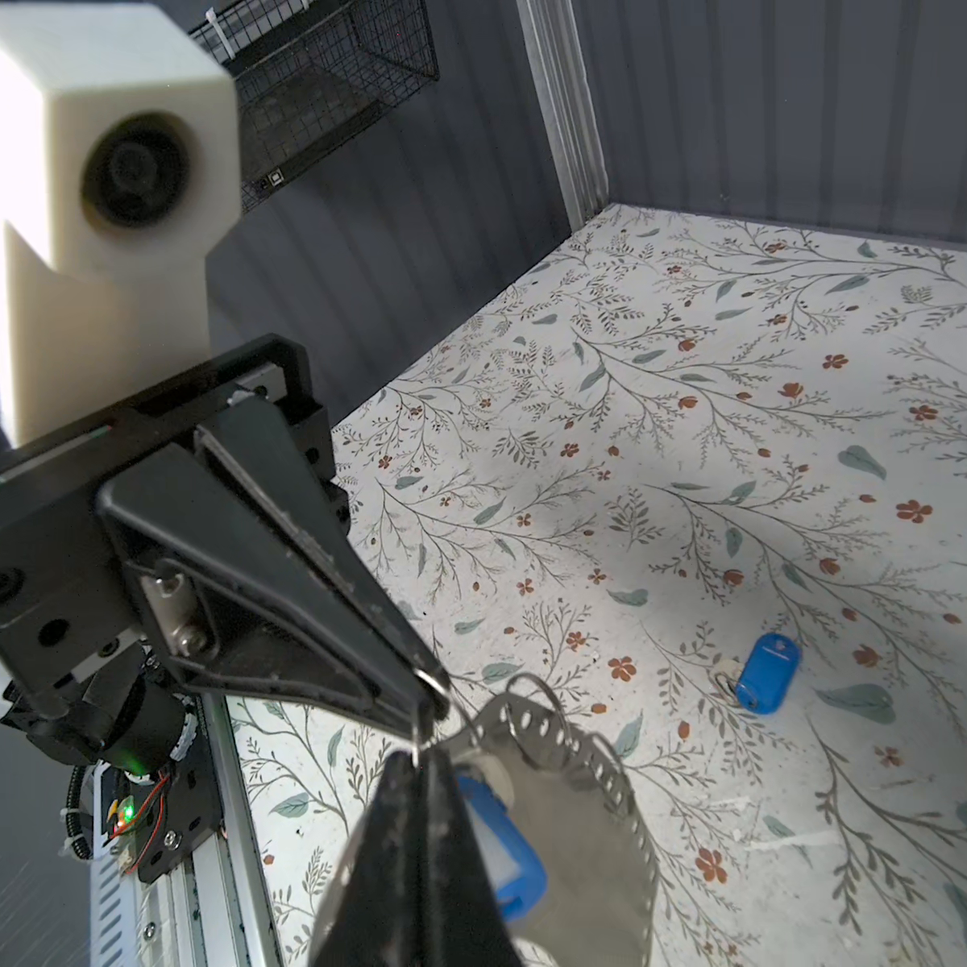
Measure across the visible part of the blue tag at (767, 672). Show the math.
Physical size ≈ 4.7 cm
Edge pixels: (752, 711), (783, 637)
Size in the image = √((783 − 752)² + (711 − 637)²) = 80 px
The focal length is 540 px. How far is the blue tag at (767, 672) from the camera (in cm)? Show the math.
Depth = focal length × physical size ÷ size in the image = 540 × 4.7 ÷ 80 = 31.7 cm
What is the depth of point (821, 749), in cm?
28.3
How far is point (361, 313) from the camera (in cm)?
72.8
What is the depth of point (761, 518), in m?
0.376
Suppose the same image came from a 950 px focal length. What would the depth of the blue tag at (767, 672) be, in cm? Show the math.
Depth = focal length × physical size ÷ size in the image = 950 × 4.7 ÷ 80 = 55.8 cm
